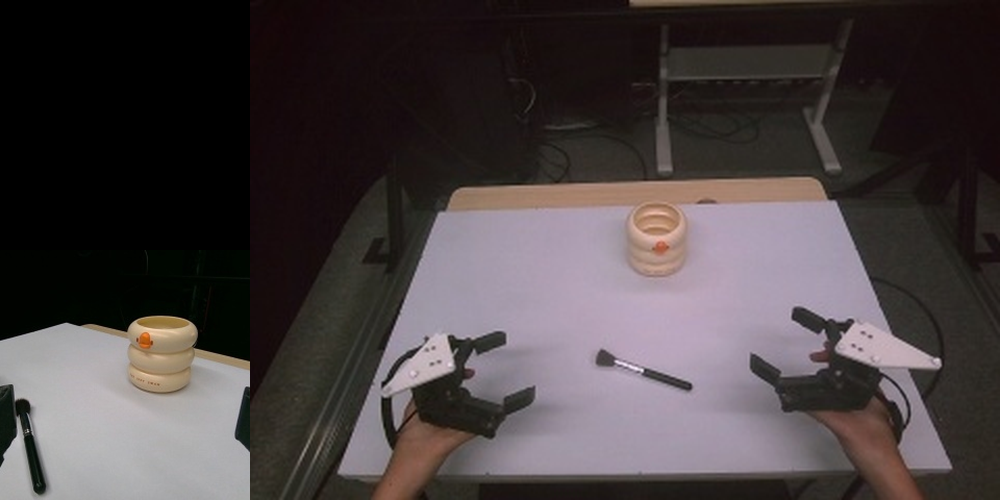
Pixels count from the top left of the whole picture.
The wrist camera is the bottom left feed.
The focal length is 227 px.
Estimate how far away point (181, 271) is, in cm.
124.9
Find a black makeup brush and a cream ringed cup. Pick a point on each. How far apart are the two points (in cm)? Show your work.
Black makeup brush: at (28, 442), depth ≈ 25.2 cm
Cream ringed cup: at (162, 349), depth ≈ 31.1 cm
Offset across the image ≈ 19.8 cm
Depth offset = 31.1 - 25.2 = 5.9 cm
Total distance = √(offset across the image² + depth offset²) = √(19.8² + 5.9²) = 20.7 cm
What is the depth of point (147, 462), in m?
0.233
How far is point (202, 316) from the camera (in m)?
1.753
